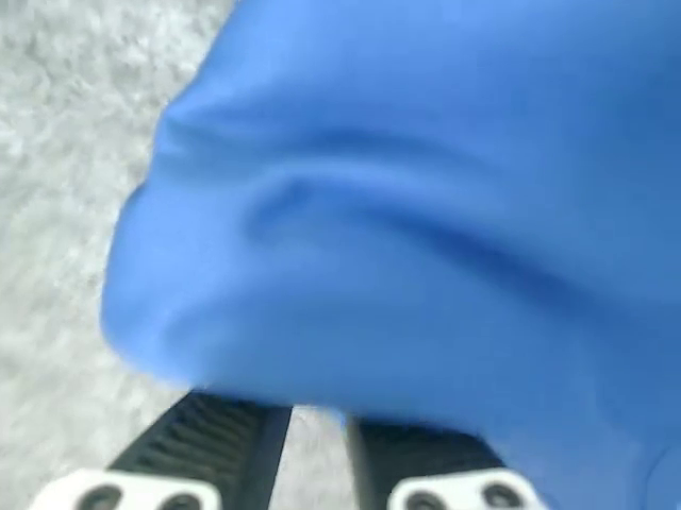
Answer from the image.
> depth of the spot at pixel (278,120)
9.9 cm
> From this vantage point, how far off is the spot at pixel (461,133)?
9.8 cm
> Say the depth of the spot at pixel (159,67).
10.0 cm
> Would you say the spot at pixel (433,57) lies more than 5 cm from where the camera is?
yes
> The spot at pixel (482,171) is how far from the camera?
10.1 cm
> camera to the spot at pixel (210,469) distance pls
8.0 cm
